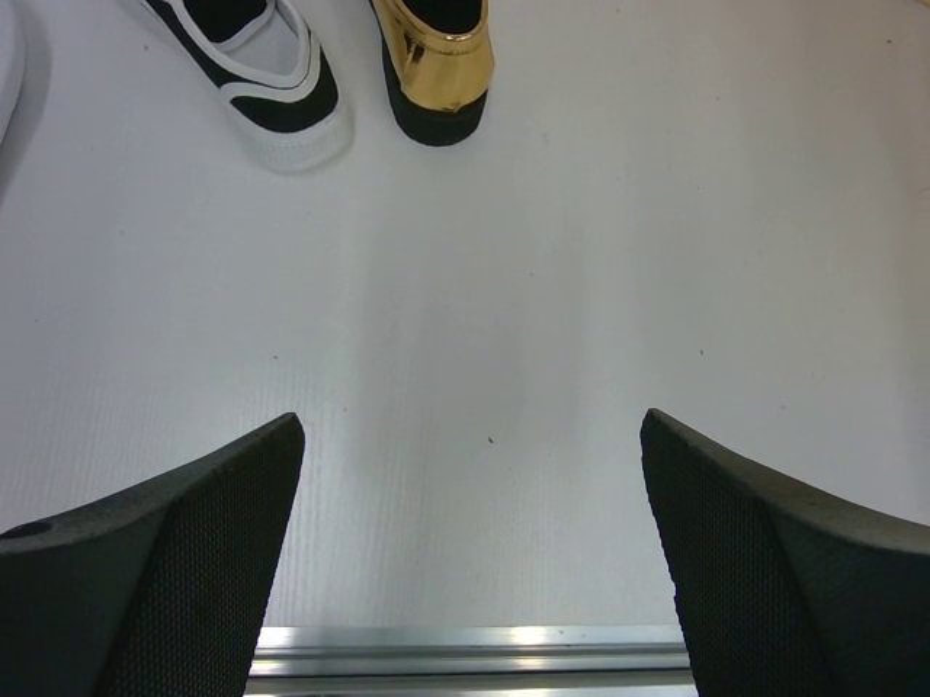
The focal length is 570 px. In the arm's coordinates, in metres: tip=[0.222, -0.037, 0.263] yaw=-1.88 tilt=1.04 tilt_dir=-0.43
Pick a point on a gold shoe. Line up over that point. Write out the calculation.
Gold shoe: pixel (433, 66)
Where the gripper would land: (400, 433)
Offset right in the image ≈ 0.012 m
Offset up in the image ≈ 0.232 m
Image right, in the arm's axes = (cos(yaw), sin(yaw)) = (cos(-1.88), sin(-1.88)) = (-0.304, -0.953)
Image up, in the arm's axes = (-sin(yaw), cos(yaw)) = (0.953, -0.304)
Move = offset right × image right + offset up × image up = 0.012 × (-0.304, -0.953) + 0.232 × (0.953, -0.304) = (0.217, -0.082) m
Goal = tip + move = (0.222, -0.037) + (0.217, -0.082) = (0.439, -0.119) m
Distance to move = √(0.217² + (-0.082)²) = 0.232 m
Lined up before the move (within 0.02 m)? 0.232 ≥ 0.02, so no
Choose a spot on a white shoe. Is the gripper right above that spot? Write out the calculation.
White shoe: pixel (269, 80)
Where the gripper would land: (400, 433)
Offset right in the image ≈ -0.086 m
Offset up in the image ≈ 0.207 m
Image right, in the arm's axes = (cos(yaw), sin(yaw)) = (cos(-1.88), sin(-1.88)) = (-0.304, -0.953)
Image up, in the arm's axes = (-sin(yaw), cos(yaw)) = (0.953, -0.304)
Move = offset right × image right + offset up × image up = -0.086 × (-0.304, -0.953) + 0.207 × (0.953, -0.304) = (0.223, 0.019) m
Goal = tip + move = (0.222, -0.037) + (0.223, 0.019) = (0.445, -0.018) m
Distance to move = √(0.223² + 0.019²) = 0.224 m
Lined up (within 0.02 m)? 0.224 ≥ 0.02, so no
